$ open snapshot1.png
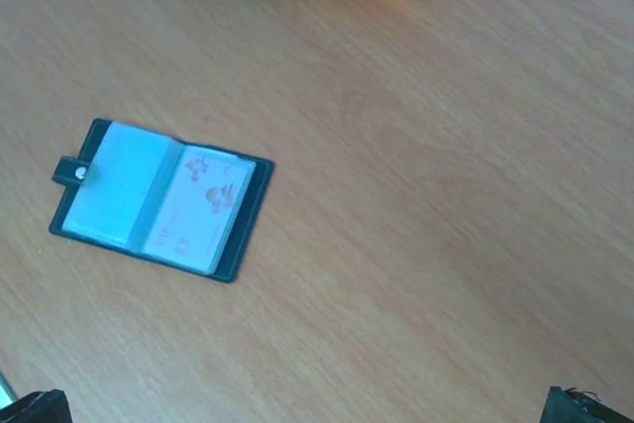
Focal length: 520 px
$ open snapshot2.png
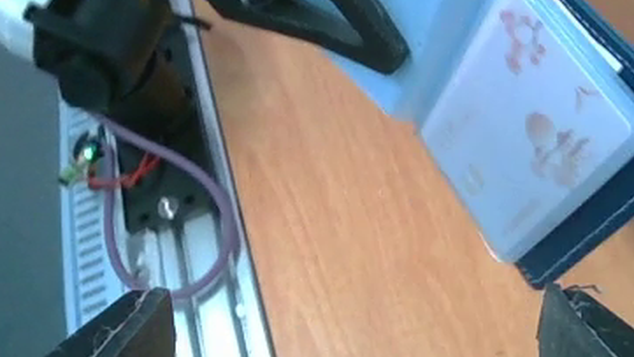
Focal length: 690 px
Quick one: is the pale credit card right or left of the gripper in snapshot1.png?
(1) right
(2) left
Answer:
2
